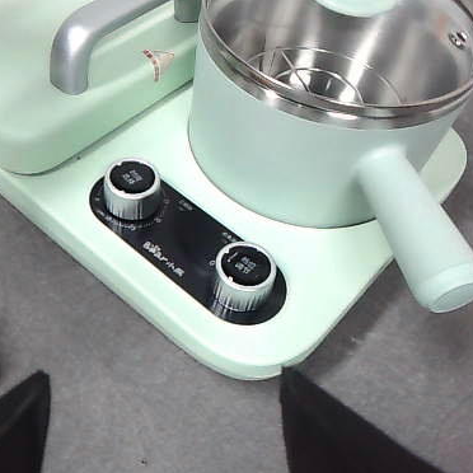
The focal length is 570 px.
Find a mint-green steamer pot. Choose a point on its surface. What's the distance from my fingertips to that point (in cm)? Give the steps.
Where the fingertips would meet: at (168, 388), depth ≈ 12.3 cm
Mint-green steamer pot: at (301, 125), depth ≈ 28.9 cm
Ahead = object depth - fingertip depth = 28.9 - 12.3 = 16.6 cm
Right of the fingertips ≈ 6.8 cm
Down from the fingertips ≈ -9.3 cm
Total distance = sqrt(ahead^2 + right^2 + down^2) = sqrt(16.6^2 + 6.8^2 + (-9.3)^2) = 20.2 cm
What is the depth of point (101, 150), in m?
0.369
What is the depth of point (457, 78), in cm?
30.7
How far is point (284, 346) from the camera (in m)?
0.296
